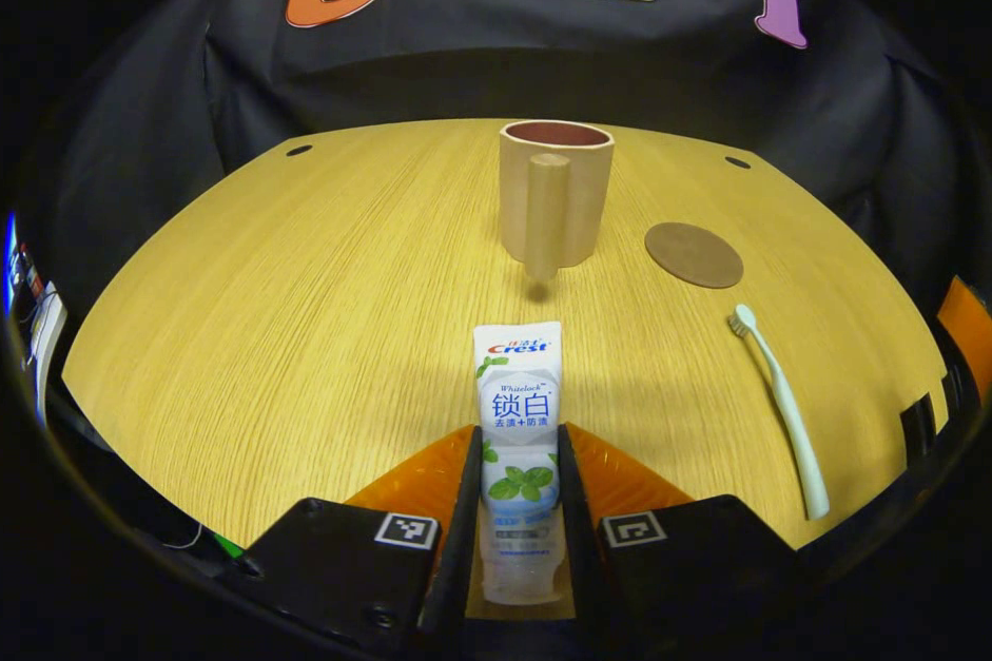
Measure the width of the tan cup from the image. Approximately 71 mm
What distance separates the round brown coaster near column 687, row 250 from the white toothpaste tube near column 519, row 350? Approximately 204 mm
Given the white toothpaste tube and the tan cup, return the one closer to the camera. The white toothpaste tube
